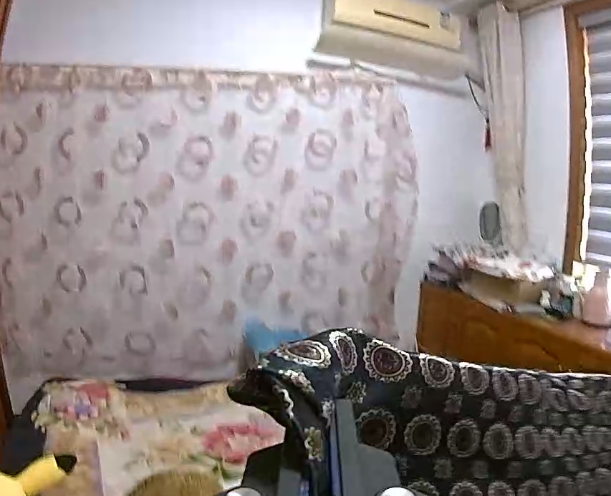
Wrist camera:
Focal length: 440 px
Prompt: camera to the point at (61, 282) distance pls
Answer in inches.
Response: 72.9in.

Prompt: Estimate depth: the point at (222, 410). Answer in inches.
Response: 51.9in.

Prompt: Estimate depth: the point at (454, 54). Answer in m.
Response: 2.209m.

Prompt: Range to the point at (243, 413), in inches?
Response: 51.8in.

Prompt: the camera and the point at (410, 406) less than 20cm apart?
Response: Yes.

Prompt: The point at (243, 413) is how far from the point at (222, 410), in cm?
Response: 7.1cm.

